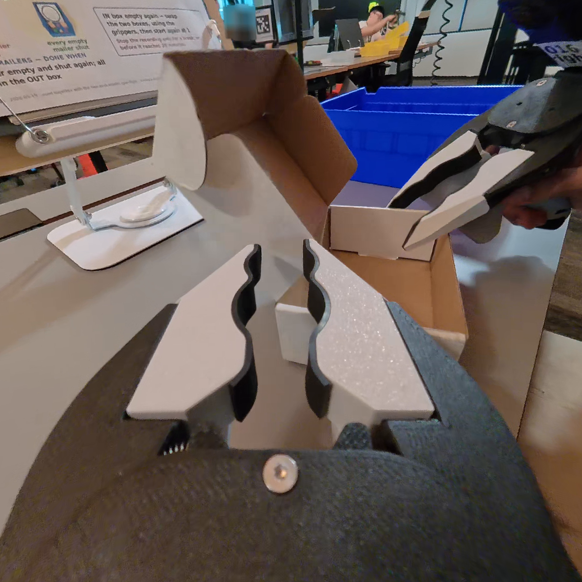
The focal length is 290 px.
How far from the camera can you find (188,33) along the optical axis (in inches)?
12.23

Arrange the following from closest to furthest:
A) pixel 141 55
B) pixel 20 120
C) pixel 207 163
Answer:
pixel 207 163 → pixel 20 120 → pixel 141 55

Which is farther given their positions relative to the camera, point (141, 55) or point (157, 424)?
point (141, 55)

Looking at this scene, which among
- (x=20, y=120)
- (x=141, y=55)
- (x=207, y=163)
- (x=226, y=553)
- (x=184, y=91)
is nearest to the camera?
(x=226, y=553)

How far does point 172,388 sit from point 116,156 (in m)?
4.18

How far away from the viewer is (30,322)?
0.27 metres

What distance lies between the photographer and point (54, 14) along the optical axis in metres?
0.23

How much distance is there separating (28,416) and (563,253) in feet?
6.39

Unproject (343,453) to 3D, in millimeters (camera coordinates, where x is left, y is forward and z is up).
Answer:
(-10, 55, -30)

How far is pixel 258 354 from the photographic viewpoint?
8.83 inches

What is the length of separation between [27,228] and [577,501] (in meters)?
0.67

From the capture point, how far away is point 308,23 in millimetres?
1206

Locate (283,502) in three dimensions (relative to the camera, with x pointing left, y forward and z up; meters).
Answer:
(0.001, 0.049, -0.034)

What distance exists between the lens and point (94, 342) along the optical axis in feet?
0.80

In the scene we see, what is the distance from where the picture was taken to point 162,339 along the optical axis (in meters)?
0.08

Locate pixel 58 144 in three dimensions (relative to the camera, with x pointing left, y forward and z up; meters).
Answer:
(0.197, 0.236, 0.125)

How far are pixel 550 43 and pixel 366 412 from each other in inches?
10.84

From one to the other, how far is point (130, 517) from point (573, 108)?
11.66 inches

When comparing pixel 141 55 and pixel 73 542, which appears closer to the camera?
pixel 73 542

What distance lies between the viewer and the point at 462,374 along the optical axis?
0.07 metres

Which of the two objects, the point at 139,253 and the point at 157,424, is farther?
the point at 139,253

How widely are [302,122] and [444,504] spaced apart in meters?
0.23

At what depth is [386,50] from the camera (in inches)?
132.01
